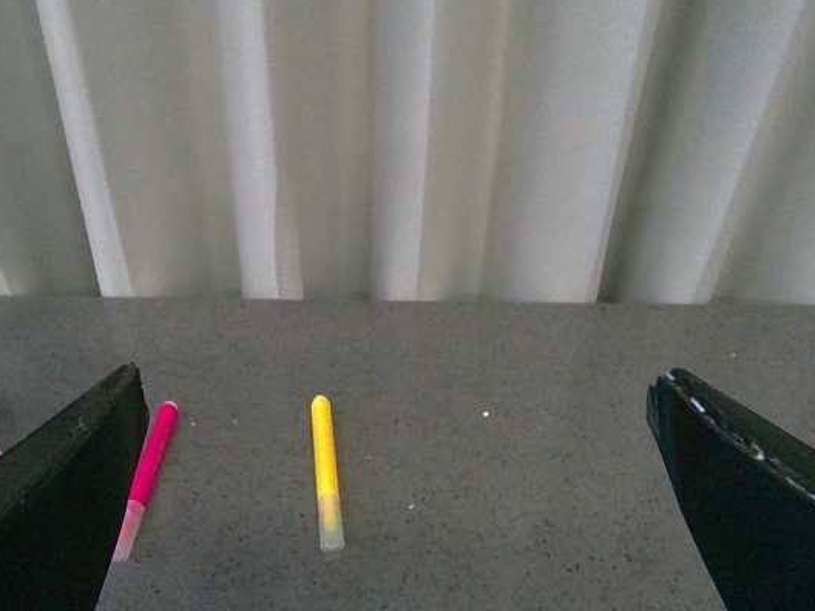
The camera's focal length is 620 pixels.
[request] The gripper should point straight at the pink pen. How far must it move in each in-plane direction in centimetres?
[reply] Left: 14.4 centimetres, then down: 28.9 centimetres
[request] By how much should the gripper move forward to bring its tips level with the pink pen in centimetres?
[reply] 22.1 centimetres
